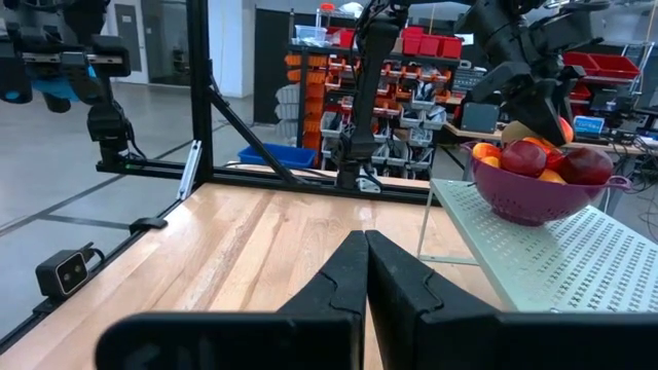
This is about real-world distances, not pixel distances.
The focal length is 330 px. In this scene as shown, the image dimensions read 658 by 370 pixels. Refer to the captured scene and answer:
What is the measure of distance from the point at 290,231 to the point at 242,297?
0.673 ft

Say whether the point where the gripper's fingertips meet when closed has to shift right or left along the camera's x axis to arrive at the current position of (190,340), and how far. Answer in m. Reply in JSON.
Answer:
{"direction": "left", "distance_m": 0.026}

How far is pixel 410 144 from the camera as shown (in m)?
2.58

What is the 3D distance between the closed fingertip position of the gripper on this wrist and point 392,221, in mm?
646

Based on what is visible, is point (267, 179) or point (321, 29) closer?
point (267, 179)

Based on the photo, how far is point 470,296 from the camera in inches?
2.51

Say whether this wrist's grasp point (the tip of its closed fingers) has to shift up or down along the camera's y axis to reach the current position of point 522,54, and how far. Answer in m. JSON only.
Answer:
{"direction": "up", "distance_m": 0.175}

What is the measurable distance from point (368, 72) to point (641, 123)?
3.43 m

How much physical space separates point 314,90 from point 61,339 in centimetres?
280.1

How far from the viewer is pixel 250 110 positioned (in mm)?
5211

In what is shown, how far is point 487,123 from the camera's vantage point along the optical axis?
243.1 cm

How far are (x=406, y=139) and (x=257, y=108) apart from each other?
3130mm

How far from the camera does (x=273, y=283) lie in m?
0.51

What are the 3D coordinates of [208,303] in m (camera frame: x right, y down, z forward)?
(-0.168, 0.159, 0.451)

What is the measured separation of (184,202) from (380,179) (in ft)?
1.76

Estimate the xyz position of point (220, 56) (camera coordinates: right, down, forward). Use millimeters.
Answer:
(-1738, -2045, 5173)

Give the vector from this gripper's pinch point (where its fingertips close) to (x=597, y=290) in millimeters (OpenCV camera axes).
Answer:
(229, 75, 187)

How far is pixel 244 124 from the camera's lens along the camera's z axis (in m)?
0.81

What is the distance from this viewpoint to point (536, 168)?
1.184ft

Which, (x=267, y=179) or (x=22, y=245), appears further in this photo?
(x=22, y=245)

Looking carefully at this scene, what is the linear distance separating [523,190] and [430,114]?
2.23 meters

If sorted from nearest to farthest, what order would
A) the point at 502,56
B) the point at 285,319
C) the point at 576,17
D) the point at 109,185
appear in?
the point at 285,319 → the point at 576,17 → the point at 502,56 → the point at 109,185

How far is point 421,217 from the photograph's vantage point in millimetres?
778

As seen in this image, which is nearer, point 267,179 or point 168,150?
point 267,179

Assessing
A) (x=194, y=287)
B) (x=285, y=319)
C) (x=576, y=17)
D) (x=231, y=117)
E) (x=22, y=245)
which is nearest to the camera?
(x=285, y=319)

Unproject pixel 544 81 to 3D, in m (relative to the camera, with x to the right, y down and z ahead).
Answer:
(0.236, -0.117, 0.366)

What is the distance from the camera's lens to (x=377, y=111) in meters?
2.50
